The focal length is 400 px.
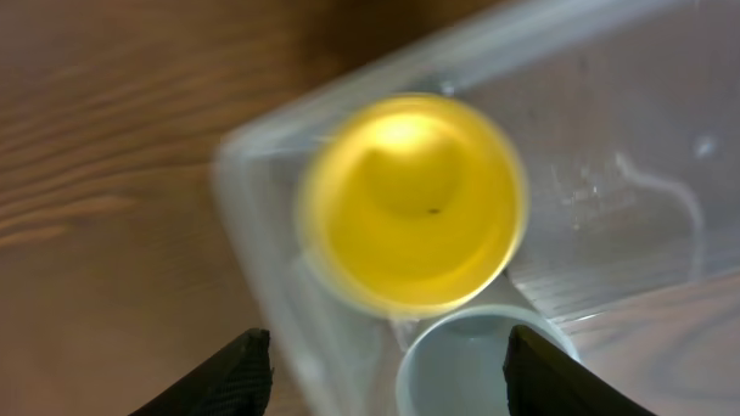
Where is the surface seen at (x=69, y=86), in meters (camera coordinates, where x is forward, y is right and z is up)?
(0.259, -0.195, 0.079)

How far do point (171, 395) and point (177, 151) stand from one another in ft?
0.74

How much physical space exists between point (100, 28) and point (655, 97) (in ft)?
1.08

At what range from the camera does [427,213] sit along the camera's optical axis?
155 millimetres

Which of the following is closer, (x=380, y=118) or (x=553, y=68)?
(x=380, y=118)

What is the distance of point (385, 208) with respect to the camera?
0.514ft

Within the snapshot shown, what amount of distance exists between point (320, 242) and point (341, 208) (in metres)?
0.01

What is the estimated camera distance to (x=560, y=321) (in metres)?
0.25

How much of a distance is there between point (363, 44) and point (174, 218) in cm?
16.9

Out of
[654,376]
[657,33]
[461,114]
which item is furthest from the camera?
[654,376]

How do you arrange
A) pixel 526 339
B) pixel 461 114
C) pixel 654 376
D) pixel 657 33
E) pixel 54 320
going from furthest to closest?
pixel 54 320 > pixel 654 376 > pixel 657 33 > pixel 461 114 > pixel 526 339

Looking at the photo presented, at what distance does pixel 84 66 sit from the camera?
255mm

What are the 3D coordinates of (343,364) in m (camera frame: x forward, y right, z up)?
(0.278, -0.018, -0.110)

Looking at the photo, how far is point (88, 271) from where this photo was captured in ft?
0.95

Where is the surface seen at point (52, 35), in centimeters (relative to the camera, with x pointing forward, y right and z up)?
(25.3, -20.1, 10.9)

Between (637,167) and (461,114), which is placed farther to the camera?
(637,167)

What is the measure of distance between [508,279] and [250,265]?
17.0 cm

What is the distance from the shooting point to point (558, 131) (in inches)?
8.78

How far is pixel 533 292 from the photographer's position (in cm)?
24.7

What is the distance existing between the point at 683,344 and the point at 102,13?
1.367ft

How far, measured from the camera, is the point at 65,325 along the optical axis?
0.999 feet

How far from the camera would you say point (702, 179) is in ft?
0.71

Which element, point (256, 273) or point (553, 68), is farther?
point (256, 273)
